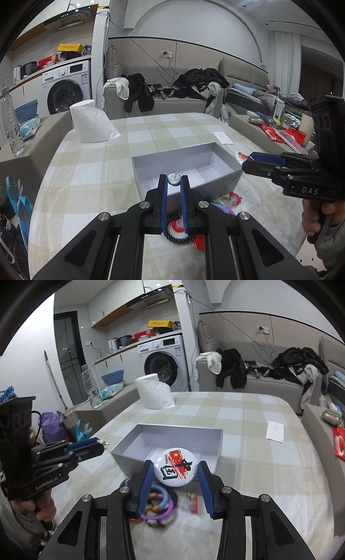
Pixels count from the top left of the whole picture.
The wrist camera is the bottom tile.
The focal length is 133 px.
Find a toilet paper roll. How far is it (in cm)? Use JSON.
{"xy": [154, 393], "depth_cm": 48.6}
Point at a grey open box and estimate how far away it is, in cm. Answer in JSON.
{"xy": [129, 444], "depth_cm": 26.6}
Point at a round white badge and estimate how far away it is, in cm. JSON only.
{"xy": [176, 469], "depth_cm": 12.1}
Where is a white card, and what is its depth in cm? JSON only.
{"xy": [275, 432], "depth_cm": 27.2}
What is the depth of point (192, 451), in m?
0.27
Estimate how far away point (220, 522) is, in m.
0.15
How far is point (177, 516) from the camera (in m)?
0.17
